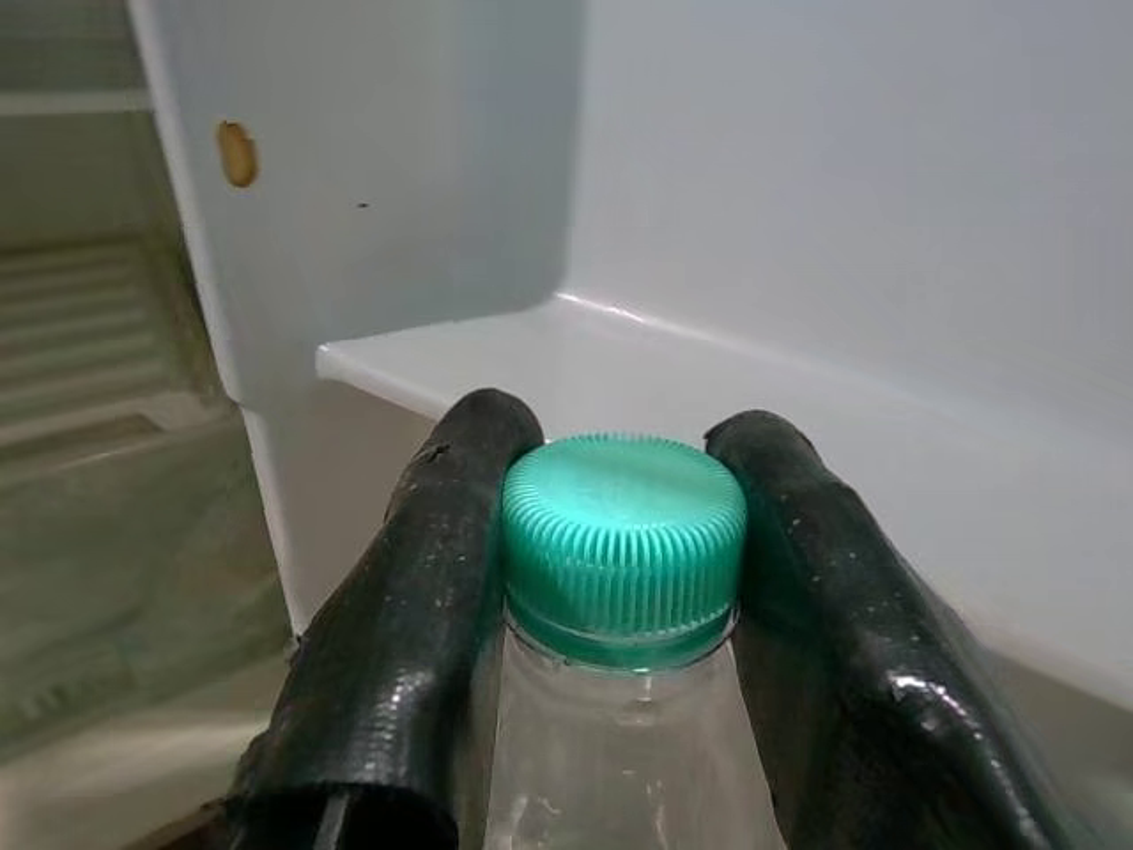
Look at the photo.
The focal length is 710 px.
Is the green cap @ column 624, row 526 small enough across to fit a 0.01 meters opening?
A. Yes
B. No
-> B
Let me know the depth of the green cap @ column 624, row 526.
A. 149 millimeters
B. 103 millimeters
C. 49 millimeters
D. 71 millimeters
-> D
